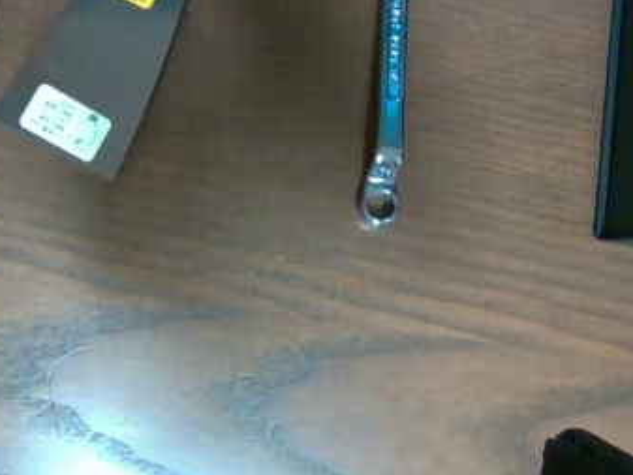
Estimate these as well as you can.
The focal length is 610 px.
1. With image x growing to the right, if the target is the putty knife seen at (76, 100) and the gripper is at the wrench seen at (380, 188), is the error (target x minus gripper x) positive or negative?
negative
2. To get the putty knife seen at (76, 100) out of the picture by the shortest sideways route, do I slide it right or left?
left
3. Which is safer from a crop that removes the top part of the photo, the putty knife seen at (76, 100) or the wrench seen at (380, 188)?
the wrench
4. If a waterline drawn on the image rose steadily from its bottom edge, which of the putty knife seen at (76, 100) or the wrench seen at (380, 188) would it reach first?
the wrench
